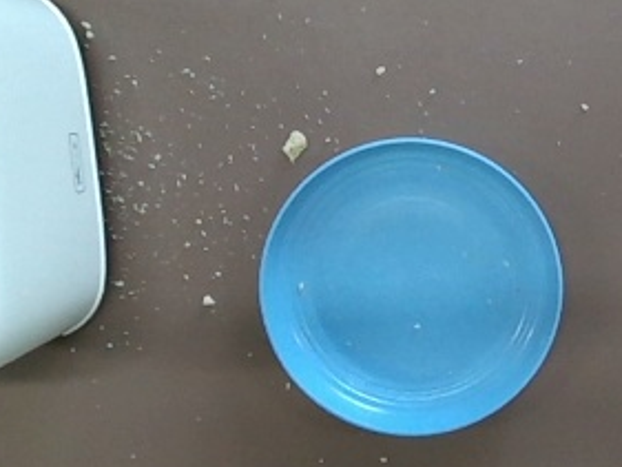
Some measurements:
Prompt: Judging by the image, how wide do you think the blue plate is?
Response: 19.8 cm

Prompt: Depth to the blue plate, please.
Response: 57.8 cm

